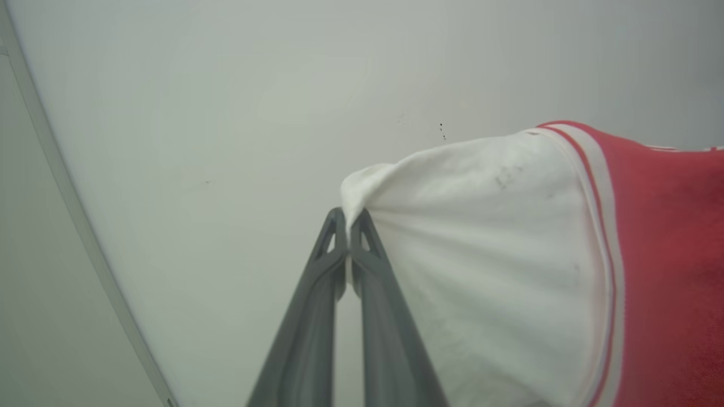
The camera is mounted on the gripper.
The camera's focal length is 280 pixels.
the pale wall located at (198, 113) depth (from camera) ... 557 mm
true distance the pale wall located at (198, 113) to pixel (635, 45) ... 932 mm
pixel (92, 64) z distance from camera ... 542 mm
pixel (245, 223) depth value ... 578 mm
